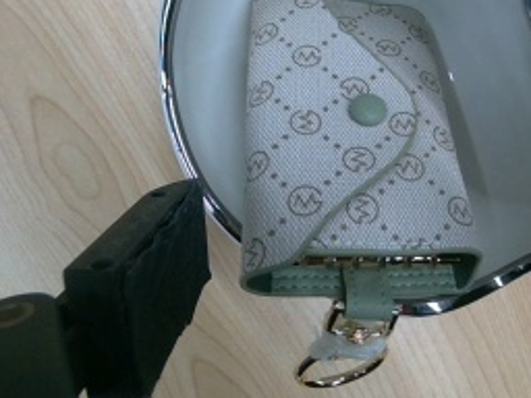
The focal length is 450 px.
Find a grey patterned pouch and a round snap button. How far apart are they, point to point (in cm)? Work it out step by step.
Grey patterned pouch: pixel (359, 226), depth ≈ 11.3 cm
Round snap button: pixel (366, 106), depth ≈ 12.4 cm
Offset in the image plane ≈ 3.2 cm
Depth offset = 12.4 - 11.3 = 1.1 cm
Distance = √(offset in the image plane² + depth offset²) = √(3.2² + 1.1²) = 3.4 cm
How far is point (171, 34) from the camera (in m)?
0.117
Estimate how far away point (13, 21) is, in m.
0.170
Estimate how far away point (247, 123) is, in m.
0.127
